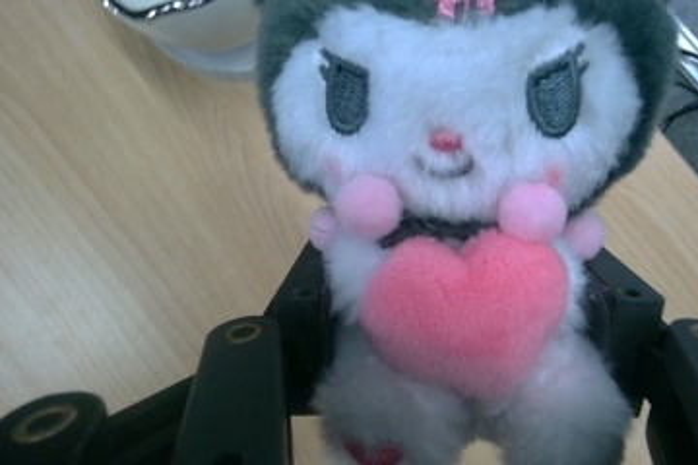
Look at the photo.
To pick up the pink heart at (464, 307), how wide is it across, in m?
0.029 metres, roughly.

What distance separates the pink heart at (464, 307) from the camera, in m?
About 0.065 metres from the camera.

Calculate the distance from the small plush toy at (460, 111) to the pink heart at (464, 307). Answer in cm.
approx 3.0 centimetres

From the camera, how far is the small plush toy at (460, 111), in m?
I'd estimate 0.065 metres.

